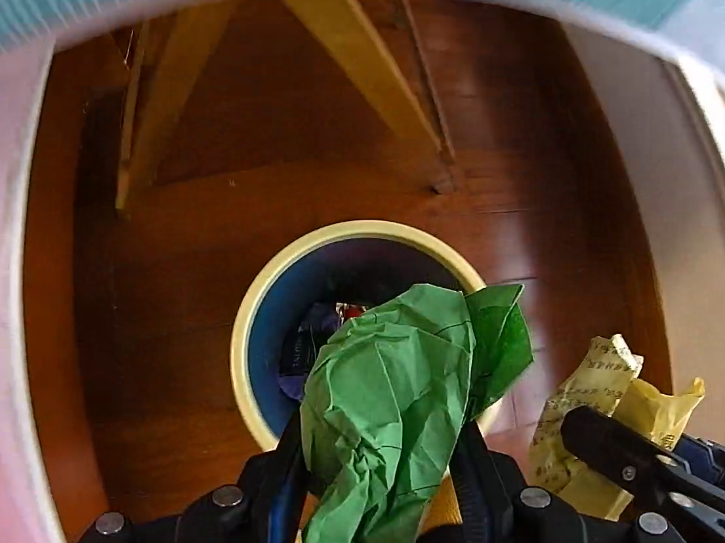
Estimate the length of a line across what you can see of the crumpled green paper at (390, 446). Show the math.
True size ~ 3.7 cm
Opposite edges: (303, 394), (443, 477)
Apparent size = sqrt((443 - 303)**2 + (477 - 394)**2) = 163 px
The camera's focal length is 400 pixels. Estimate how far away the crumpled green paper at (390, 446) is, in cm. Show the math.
Depth = focal length * true size / apparent size = 400 * 3.7 / 163 = 9.1 cm
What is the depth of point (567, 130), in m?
0.694
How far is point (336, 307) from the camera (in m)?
0.527
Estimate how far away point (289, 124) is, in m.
0.587
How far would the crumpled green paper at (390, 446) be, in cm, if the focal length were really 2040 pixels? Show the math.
Depth = focal length * true size / apparent size = 2040 * 3.7 / 163 = 46.3 cm
